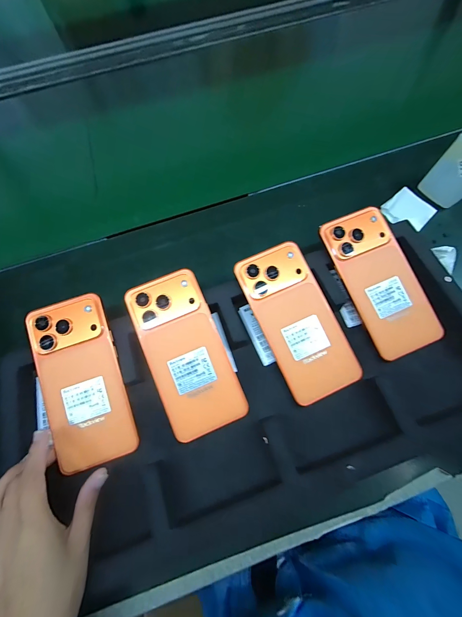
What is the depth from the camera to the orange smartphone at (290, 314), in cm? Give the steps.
Opposite edges: (262, 251), (332, 394)
Actual span across the line of sight: about 16.7 cm
Apparent span = sqrt((332 - 262)^2 + (394 - 251)^2) = 159 px
Focal length: about 250 px
Distance = focal length * actual span / apparent span = 250 * 16.7 / 159 = 26.3 cm
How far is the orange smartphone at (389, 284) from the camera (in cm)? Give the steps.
Opposite edges: (345, 216), (415, 350)
Actual span across the line of sight: about 16.5 cm
Apparent span = sqrt((415 - 345)^2 + (350 - 216)^2) = 151 px
Distance = focal length * actual span / apparent span = 250 * 16.5 / 151 = 27.3 cm
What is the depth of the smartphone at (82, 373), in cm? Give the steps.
Opposite edges: (61, 302), (103, 464)
Actual span across the line of sight: about 16.5 cm
Apparent span = sqrt((103 - 61)^2 + (464 - 302)^2) = 167 px
Distance = focal length * actual span / apparent span = 250 * 16.5 / 167 = 24.7 cm
